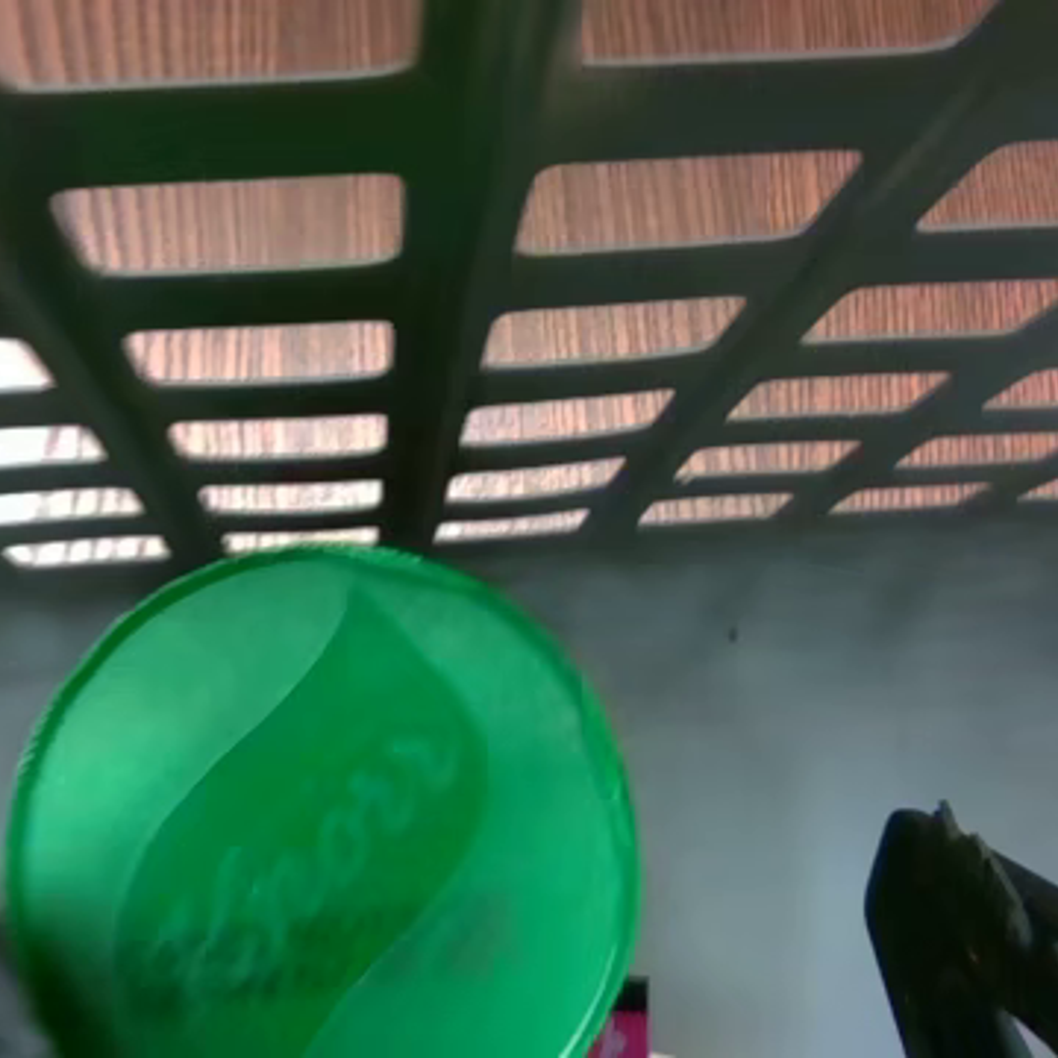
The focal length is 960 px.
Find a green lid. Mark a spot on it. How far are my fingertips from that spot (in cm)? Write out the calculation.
Where the fingertips would meet: at (385, 869), depth ≈ 9.5 cm
Green lid: at (324, 877), depth ≈ 9.9 cm
Forward = object depth - fingertip depth = 9.9 - 9.5 = 0.4 cm
Right of the fingertips ≈ -0.6 cm
Down from the fingertips ≈ 0.2 cm
Straight-line distance = √(forward² + right² + down²) = √(0.4² + (-0.6)² + 0.2²) = 0.7 cm
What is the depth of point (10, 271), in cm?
8.2
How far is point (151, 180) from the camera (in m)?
0.072
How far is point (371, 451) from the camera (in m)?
0.128
